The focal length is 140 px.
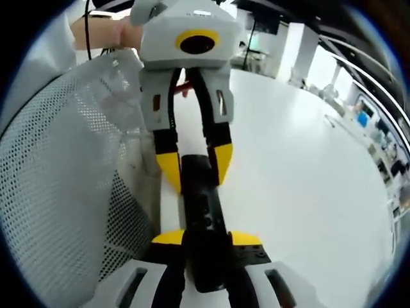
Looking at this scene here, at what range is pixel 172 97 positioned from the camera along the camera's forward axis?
4.67 inches

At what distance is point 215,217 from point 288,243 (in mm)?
100

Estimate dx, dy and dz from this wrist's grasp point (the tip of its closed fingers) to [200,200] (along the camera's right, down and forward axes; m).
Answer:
(-0.015, -0.021, 0.003)

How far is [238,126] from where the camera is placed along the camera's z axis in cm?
24.3

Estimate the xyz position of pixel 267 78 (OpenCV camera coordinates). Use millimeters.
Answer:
(356, -498, 600)

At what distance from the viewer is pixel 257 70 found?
1665mm

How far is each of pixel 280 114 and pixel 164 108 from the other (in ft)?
1.045

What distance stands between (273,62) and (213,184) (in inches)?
171.16

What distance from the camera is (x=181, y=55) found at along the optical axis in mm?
79

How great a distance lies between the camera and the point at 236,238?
0.089 metres

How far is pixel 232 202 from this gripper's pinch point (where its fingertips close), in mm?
33

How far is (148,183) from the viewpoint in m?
0.171

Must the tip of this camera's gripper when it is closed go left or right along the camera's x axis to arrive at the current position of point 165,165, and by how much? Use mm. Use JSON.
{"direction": "left", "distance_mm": 51}

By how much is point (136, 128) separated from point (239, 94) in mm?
298

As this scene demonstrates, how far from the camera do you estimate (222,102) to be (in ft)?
0.430

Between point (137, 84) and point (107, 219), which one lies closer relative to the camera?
point (107, 219)

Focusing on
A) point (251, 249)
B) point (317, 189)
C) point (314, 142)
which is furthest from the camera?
point (314, 142)

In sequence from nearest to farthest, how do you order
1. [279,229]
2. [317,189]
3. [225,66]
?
1. [225,66]
2. [279,229]
3. [317,189]

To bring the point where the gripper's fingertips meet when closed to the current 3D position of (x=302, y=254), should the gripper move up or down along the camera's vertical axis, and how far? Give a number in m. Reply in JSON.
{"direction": "down", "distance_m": 0.056}

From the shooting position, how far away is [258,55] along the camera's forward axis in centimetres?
141.6

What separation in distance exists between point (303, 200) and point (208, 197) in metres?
0.143

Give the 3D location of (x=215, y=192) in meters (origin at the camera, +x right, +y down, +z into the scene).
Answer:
(0.010, 0.028, 0.143)

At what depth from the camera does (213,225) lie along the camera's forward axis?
115 millimetres

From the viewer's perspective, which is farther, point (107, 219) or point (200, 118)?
point (200, 118)

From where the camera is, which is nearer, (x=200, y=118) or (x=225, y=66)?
(x=225, y=66)

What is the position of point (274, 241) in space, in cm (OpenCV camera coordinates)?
(7.9, 8.7, 12.2)

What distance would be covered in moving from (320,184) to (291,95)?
0.511 meters
